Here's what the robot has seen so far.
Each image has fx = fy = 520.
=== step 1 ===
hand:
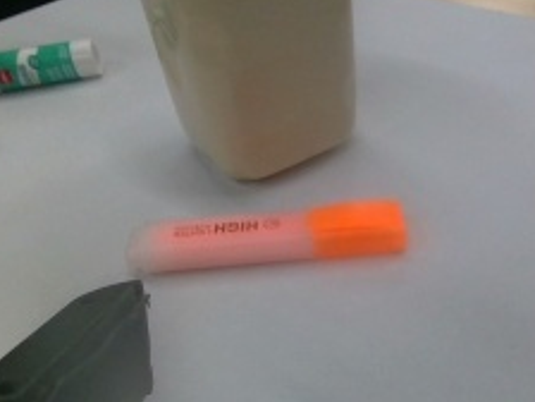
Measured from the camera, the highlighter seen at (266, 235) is 219 mm away.
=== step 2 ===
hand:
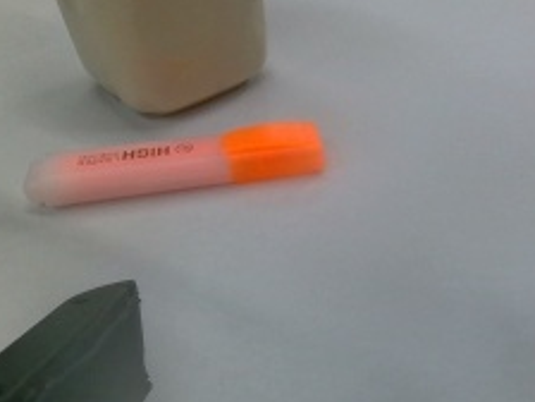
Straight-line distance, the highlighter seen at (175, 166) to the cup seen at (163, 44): 60 mm.
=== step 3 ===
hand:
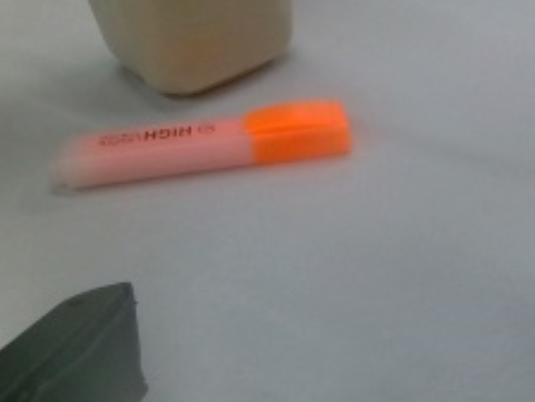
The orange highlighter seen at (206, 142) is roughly 19 mm across.
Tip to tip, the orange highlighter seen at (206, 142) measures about 115 mm.
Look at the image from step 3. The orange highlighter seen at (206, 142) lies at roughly 202 mm from the camera.
